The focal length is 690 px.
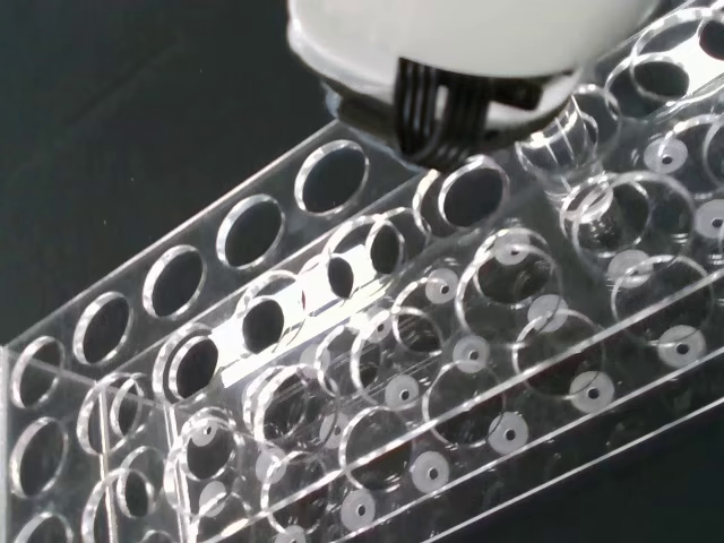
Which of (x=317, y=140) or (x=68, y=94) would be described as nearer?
(x=317, y=140)

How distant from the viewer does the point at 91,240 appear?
1.035 feet

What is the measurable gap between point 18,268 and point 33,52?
16.3 centimetres

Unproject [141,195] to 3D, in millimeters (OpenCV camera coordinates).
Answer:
(-100, -35, 311)

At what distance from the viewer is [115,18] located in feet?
1.282

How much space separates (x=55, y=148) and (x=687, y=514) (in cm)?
33.4

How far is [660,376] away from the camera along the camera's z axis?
0.172 m

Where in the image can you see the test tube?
(565, 153)

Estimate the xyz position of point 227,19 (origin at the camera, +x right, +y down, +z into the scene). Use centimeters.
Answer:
(-6.6, -12.2, 33.6)

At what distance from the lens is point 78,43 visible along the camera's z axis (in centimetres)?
40.1

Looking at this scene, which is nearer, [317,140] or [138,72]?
[317,140]

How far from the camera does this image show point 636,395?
0.173 meters

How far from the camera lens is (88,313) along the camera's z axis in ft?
0.595

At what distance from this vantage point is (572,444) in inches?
6.91

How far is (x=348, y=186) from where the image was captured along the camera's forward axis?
0.828ft

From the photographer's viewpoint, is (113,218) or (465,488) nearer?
(465,488)

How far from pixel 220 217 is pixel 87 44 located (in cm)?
28.0

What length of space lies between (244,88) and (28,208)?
134mm
